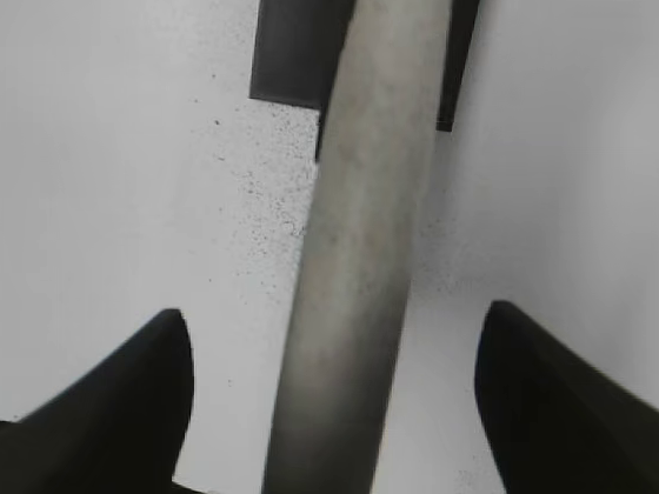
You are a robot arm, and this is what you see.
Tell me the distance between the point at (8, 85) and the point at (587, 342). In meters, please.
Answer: About 0.259 meters
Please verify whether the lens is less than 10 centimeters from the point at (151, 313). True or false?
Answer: False
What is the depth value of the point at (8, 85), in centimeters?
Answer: About 22.4 centimeters
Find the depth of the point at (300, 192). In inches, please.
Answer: About 9.2 inches
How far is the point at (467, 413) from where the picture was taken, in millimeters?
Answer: About 266 millimeters
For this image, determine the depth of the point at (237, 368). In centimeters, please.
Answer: About 26.0 centimeters
